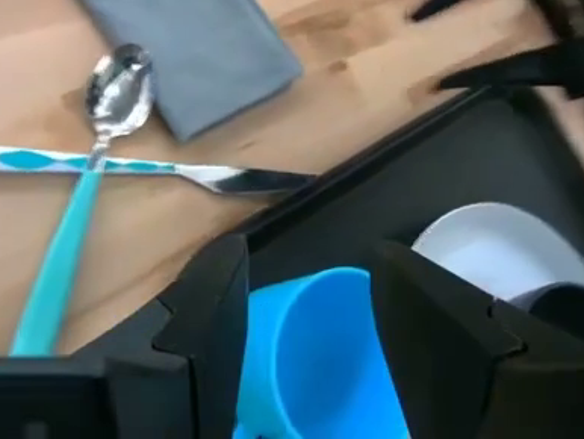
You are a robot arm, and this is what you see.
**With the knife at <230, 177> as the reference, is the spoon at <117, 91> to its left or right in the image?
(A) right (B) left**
B

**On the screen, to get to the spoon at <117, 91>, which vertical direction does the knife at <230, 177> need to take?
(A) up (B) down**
A

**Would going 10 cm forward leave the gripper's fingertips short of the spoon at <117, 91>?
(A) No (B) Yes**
B

